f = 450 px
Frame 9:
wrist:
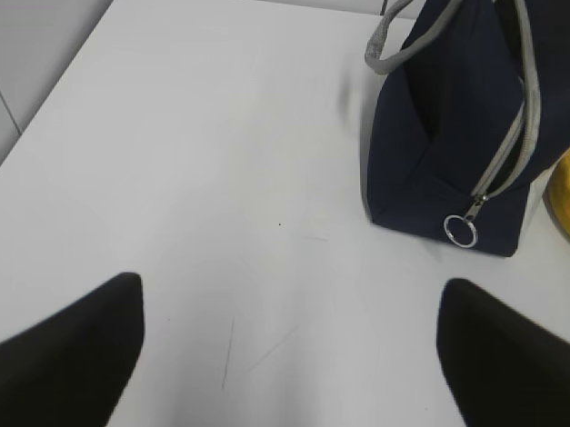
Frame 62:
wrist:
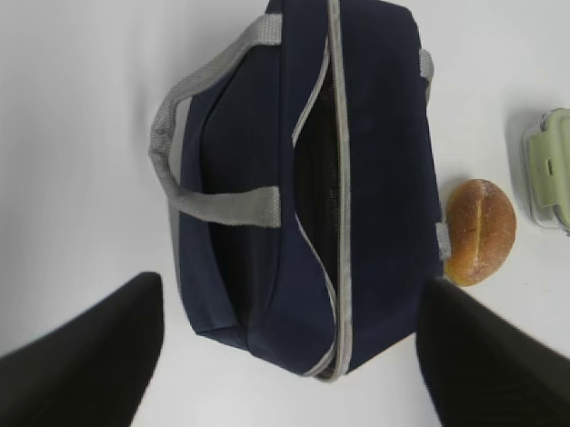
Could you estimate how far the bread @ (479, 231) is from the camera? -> around 44.0 centimeters
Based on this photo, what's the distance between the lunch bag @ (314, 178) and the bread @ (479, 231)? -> around 24.4 centimeters
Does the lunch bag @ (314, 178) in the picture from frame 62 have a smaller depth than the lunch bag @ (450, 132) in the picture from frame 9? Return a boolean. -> true
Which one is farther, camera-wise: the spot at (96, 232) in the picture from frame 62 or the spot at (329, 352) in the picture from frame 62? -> the spot at (96, 232) in the picture from frame 62
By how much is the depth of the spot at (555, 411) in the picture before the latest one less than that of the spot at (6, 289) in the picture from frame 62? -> 30.7 centimeters
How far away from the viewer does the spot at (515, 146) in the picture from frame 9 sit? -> around 29.8 centimeters
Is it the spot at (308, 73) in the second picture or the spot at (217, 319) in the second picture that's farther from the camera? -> the spot at (217, 319) in the second picture
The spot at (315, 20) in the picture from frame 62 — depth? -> around 25.9 centimeters
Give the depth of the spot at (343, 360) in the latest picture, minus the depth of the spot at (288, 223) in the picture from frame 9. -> -16.5 centimeters
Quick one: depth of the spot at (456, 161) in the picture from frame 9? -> around 33.5 centimeters
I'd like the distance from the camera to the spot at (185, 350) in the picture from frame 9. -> around 35.6 centimeters
